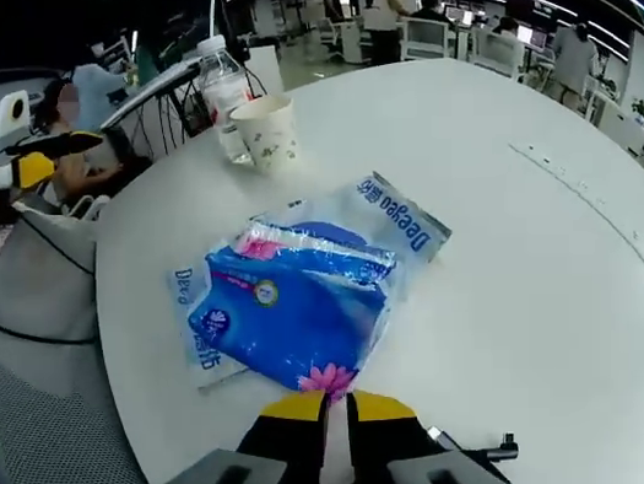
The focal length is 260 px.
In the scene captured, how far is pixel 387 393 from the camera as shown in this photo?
5.46 inches

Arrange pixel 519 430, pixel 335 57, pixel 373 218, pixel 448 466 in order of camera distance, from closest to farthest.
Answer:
1. pixel 448 466
2. pixel 519 430
3. pixel 373 218
4. pixel 335 57

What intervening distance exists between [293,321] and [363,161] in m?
0.21

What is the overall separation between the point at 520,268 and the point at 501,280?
0.093 ft

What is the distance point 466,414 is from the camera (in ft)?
0.39

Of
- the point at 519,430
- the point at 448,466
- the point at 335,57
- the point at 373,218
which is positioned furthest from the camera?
the point at 335,57

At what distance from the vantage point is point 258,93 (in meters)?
1.61

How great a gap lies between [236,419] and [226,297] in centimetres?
8.6

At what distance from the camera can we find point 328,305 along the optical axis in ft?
0.49

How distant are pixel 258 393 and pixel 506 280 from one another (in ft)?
0.69

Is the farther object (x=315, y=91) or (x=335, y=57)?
(x=335, y=57)

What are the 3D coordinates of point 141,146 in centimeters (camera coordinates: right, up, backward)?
(-116.2, 64.7, -130.0)

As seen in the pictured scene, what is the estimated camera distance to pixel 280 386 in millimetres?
151

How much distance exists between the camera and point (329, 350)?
14.2 centimetres

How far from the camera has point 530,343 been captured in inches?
5.35

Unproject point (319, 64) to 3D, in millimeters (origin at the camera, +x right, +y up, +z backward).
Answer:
(-66, 2902, -3503)

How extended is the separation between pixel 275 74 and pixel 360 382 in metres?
1.97

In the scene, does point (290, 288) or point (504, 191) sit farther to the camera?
point (504, 191)

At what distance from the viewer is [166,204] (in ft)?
1.02

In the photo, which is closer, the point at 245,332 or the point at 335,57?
the point at 245,332

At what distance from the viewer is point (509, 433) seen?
9.4 centimetres

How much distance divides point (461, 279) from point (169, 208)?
1.125ft

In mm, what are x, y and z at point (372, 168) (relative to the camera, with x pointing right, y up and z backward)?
(56, 83, -280)
